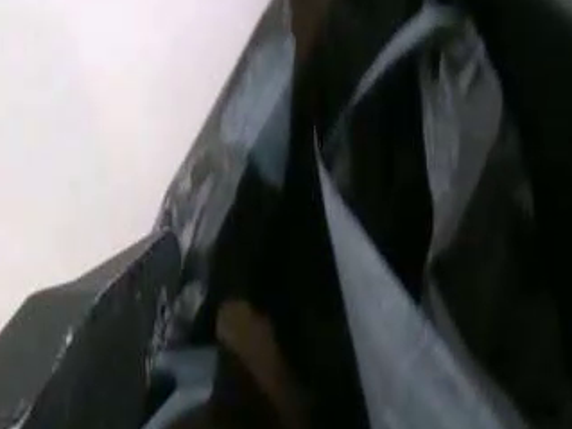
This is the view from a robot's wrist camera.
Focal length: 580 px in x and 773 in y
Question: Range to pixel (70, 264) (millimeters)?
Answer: 550

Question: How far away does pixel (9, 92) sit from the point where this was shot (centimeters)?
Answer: 52.2

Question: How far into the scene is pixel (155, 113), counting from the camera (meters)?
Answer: 0.463

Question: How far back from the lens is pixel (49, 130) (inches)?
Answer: 20.3

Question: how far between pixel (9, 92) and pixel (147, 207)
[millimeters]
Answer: 142

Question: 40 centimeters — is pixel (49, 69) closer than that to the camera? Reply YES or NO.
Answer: NO

